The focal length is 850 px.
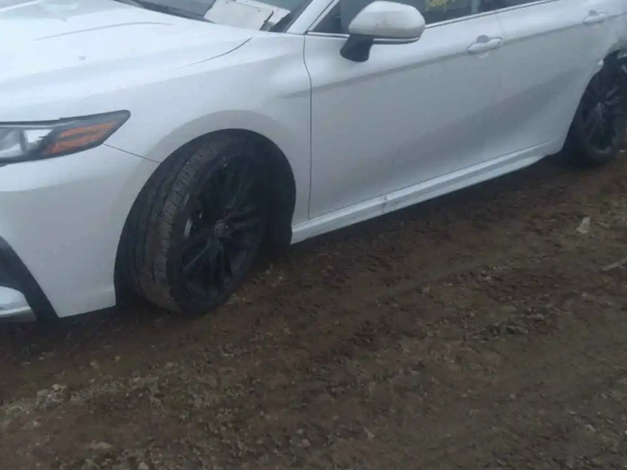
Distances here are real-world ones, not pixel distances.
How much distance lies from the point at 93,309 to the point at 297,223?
3.20ft

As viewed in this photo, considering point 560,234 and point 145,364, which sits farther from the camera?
point 560,234

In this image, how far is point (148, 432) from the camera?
2665 millimetres

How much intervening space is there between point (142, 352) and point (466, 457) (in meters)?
1.17

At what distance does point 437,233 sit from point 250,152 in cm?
138

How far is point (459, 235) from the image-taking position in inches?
167

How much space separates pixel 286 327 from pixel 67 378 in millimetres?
867

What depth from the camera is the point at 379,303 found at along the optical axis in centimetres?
356

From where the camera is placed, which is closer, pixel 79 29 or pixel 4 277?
pixel 4 277

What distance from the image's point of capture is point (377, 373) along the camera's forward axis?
310cm

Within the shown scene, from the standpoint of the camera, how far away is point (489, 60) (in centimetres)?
400

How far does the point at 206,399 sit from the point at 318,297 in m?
0.86

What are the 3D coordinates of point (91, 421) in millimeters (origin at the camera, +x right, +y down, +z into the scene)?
(-708, 596, 2688)

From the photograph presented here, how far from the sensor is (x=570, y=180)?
16.6ft

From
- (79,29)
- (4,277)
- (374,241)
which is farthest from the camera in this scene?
(374,241)

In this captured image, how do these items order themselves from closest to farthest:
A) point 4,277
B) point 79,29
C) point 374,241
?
1. point 4,277
2. point 79,29
3. point 374,241

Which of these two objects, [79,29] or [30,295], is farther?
[79,29]

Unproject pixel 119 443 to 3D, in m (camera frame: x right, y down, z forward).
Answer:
(-0.60, 0.64, 2.61)

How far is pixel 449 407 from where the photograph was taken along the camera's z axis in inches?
117

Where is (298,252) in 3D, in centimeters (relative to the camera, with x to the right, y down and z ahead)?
(-7, 8, 392)

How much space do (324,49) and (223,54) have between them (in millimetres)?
464

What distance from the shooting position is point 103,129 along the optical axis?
2.73 m

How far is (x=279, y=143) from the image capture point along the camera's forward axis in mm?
3245
